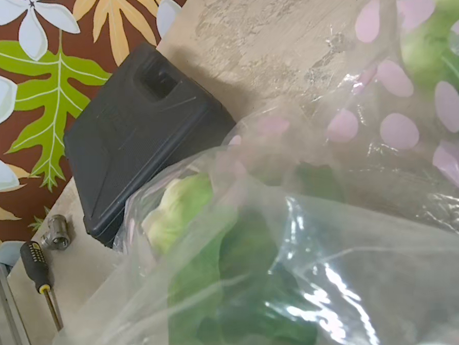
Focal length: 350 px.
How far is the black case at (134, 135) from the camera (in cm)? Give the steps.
True span ≈ 18.1 cm
Opposite edges: (77, 189), (193, 81)
Span in pixels = sqrt((193 - 77)^2 + (189 - 81)^2) = 158 px
Depth = focal length * true span / span in pixels = 350 * 18.1 / 158 = 40.1 cm
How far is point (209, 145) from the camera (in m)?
0.36
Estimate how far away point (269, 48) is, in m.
0.42
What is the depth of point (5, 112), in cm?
54.0
